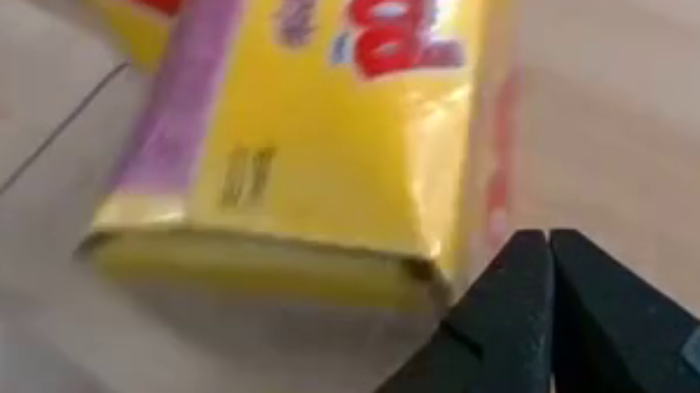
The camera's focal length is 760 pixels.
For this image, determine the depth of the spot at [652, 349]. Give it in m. Roughly 0.067 m.
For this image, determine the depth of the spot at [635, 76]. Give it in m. Roughly 0.217 m.
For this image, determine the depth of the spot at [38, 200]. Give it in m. Roughly 0.313 m.
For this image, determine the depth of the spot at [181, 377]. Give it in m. Roughly 0.262 m.
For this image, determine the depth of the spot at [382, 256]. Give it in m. Roughly 0.082 m.
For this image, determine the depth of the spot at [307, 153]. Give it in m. Roughly 0.087 m.
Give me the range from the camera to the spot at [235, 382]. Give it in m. Roughly 0.236 m.
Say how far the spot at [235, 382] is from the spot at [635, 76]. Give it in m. Roughly 0.149 m.
